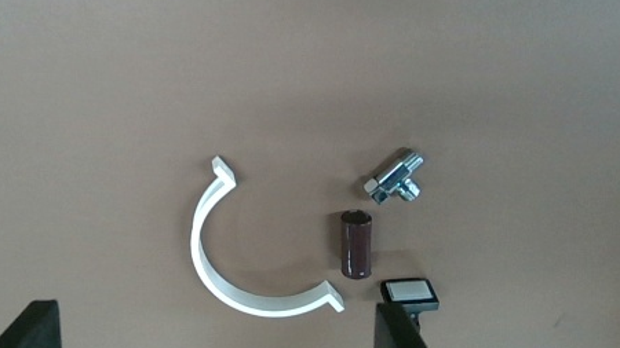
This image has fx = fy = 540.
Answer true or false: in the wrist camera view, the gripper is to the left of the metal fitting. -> true
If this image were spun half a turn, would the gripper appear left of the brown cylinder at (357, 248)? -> no
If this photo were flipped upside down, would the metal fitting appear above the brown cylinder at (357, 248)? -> no
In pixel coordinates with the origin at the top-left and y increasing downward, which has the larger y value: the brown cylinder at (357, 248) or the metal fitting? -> the brown cylinder
